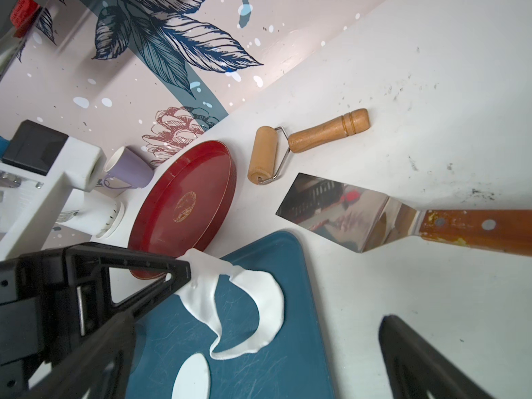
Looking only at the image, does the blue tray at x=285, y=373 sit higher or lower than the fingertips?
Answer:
In the image, the blue tray at x=285, y=373 appears lower than the fingertips.
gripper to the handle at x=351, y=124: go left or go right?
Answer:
Right.
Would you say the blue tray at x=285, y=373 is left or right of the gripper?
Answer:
Should be right.
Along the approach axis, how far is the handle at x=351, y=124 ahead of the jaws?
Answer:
Something like 25.4 centimeters.
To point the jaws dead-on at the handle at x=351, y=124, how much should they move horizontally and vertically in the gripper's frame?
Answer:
Aligning the claw with the handle at x=351, y=124 in the gripper's frame takes 11.0 centimeters to the right and 3.1 centimeters up.
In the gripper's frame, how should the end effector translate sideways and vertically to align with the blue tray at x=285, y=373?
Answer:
The sideways and vertical offset from the gripper's axis to the blue tray at x=285, y=373 is 1.6 centimeters to the right and 15.5 centimeters down.
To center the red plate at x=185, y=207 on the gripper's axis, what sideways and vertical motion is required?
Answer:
It's 17.9 centimeters to the left and 15.3 centimeters down in the gripper's frame.
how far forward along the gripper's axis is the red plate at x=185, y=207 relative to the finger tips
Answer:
Something like 36.5 centimeters.
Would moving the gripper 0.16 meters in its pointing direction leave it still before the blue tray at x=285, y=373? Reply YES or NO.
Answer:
NO
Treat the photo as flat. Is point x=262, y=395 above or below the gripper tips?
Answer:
Point x=262, y=395 appears below the gripper tips in the photo.
